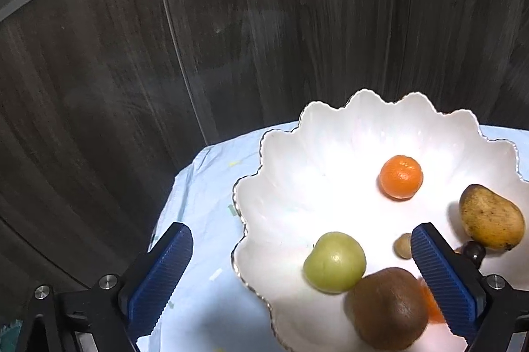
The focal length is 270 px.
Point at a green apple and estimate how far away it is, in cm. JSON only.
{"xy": [334, 262], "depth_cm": 18.2}
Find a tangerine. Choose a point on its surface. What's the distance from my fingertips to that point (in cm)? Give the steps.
Where the fingertips would meet: at (301, 219), depth ≈ 13.1 cm
Tangerine: at (401, 177), depth ≈ 24.8 cm
Ahead = object depth − fingertip depth = 24.8 − 13.1 = 11.7 cm
Right of the fingertips ≈ 9.5 cm
Down from the fingertips ≈ -0.7 cm
Straight-line distance = √(ahead² + right² + down²) = √(11.7² + 9.5² + (-0.7)²) = 15.1 cm
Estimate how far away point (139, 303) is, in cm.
6.2
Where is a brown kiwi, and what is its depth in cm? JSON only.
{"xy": [387, 308], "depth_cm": 14.4}
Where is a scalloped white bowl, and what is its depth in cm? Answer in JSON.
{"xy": [501, 157], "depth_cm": 23.2}
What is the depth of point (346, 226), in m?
0.251
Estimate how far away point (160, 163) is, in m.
0.384
